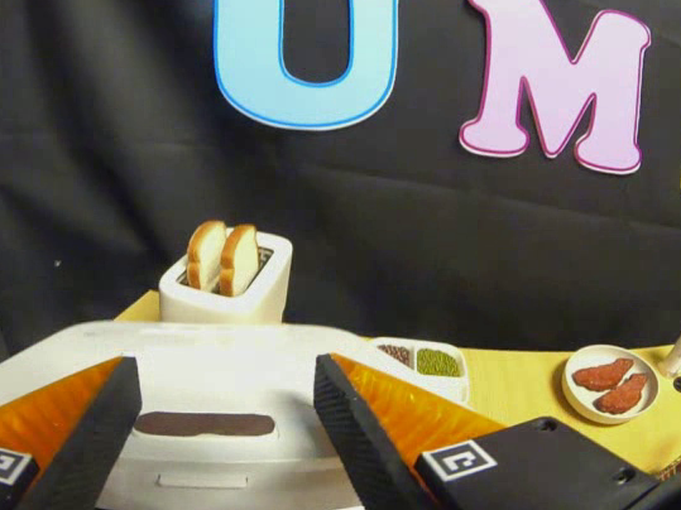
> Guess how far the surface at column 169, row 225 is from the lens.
25.6 inches.
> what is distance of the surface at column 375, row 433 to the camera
4.2 inches.
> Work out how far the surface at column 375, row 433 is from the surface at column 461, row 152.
21.9 inches.
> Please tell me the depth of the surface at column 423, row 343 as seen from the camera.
25.2 inches.
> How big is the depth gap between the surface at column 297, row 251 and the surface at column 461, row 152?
3.5 inches.
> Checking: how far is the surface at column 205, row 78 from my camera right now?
21.4 inches.
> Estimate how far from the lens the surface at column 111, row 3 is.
18.3 inches.
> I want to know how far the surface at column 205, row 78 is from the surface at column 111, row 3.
9.4 inches.
